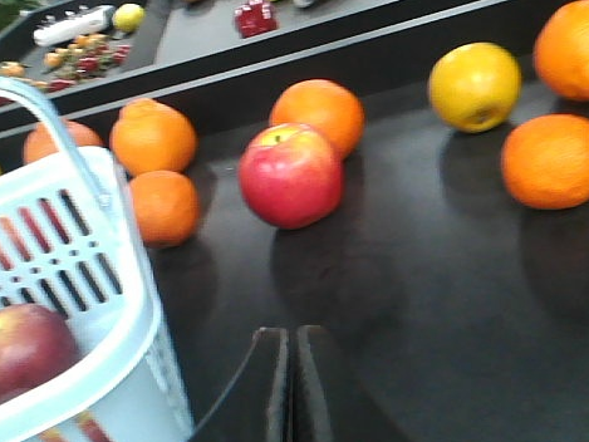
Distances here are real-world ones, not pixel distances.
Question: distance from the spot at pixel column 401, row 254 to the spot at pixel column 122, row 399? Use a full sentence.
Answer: From the spot at pixel column 401, row 254 to the spot at pixel column 122, row 399 it is 28.2 cm.

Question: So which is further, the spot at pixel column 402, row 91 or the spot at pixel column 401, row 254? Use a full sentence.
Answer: Between the spot at pixel column 401, row 254 and the spot at pixel column 402, row 91, the one that lies farther from the camera is the spot at pixel column 402, row 91.

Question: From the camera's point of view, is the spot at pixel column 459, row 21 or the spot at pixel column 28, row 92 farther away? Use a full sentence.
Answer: Out of the spot at pixel column 28, row 92 and the spot at pixel column 459, row 21, the one further from the camera is the spot at pixel column 459, row 21.

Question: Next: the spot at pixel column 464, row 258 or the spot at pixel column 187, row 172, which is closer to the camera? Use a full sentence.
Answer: Between the spot at pixel column 464, row 258 and the spot at pixel column 187, row 172, the one that comes first in depth is the spot at pixel column 464, row 258.

